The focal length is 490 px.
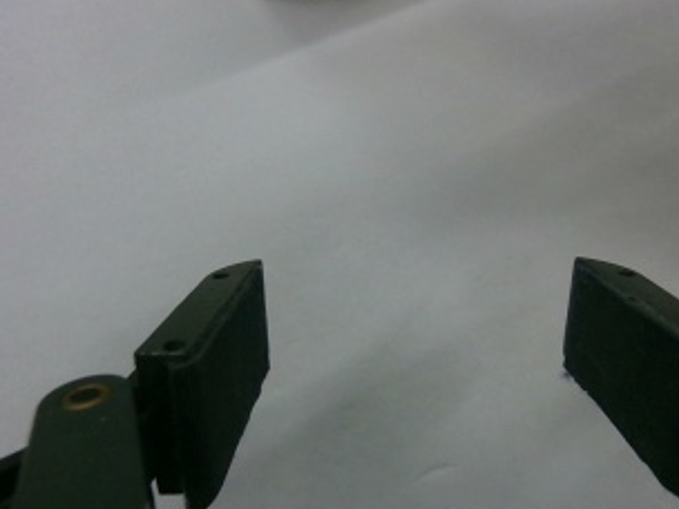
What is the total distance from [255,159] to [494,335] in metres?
0.100

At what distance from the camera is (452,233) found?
151mm

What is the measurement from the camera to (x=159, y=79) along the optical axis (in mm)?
198

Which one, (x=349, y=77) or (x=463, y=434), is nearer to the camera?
(x=463, y=434)

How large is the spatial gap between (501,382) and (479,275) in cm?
3.3

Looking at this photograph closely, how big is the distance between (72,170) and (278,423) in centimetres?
11.8

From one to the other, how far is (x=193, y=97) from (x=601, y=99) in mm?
156

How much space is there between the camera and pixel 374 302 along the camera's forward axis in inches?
5.54

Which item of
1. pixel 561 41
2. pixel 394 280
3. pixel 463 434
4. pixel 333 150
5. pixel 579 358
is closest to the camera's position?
pixel 579 358

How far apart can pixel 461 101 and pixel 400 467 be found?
0.130 m

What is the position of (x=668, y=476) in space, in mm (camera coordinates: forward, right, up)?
(68, 50, -34)

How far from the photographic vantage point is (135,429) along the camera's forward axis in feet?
0.201

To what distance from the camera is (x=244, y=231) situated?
157 millimetres

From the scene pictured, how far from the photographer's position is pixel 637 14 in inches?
7.83

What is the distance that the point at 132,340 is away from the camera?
14.1 centimetres

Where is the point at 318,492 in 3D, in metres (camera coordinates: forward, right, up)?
(0.116, -0.005, -0.057)

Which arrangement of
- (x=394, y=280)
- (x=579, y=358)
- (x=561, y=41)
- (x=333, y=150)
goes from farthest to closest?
1. (x=561, y=41)
2. (x=333, y=150)
3. (x=394, y=280)
4. (x=579, y=358)

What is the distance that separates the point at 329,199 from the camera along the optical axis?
0.161 m

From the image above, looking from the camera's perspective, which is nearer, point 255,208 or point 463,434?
point 463,434

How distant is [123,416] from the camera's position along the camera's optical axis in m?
0.064

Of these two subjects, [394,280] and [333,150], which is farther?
[333,150]

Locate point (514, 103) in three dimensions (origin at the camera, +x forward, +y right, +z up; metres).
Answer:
(0.177, 0.066, 0.057)
